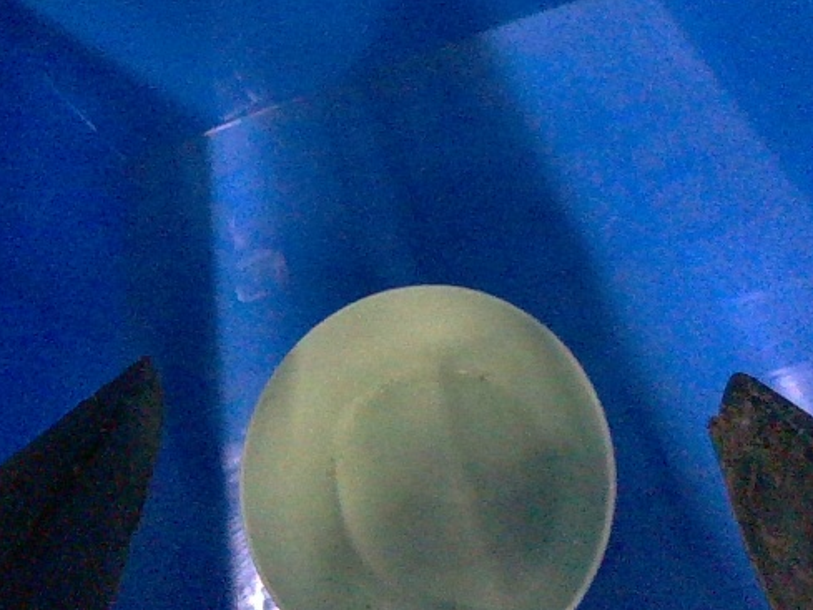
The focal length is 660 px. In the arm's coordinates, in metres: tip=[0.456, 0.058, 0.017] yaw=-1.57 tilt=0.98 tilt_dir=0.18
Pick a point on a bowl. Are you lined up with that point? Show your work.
Bowl: pixel (426, 464)
Spot straight below the gripper: (514, 477)
Error right in the image ≈ -0.033 m
Error up in the image ≈ 0.005 m
Image right, in the arm's axes = (cos(yaw), sin(yaw)) = (cos(-1.57), sin(-1.57)) = (0.001, -1.000)
Image up, in the arm's axes = (-sin(yaw), cos(yaw)) = (1.000, 0.001)
Move = error right · image right + error up · image up = -0.033 · (0.001, -1.000) + 0.005 · (1.000, 0.001) = (0.005, 0.033) m
Target = tip + move = (0.456, 0.058) + (0.005, 0.033) = (0.461, 0.091) m
Distance to move = √(0.005² + 0.033²) = 0.033 m
Lined up (within 0.02 m)? 0.033 ≥ 0.02, so no
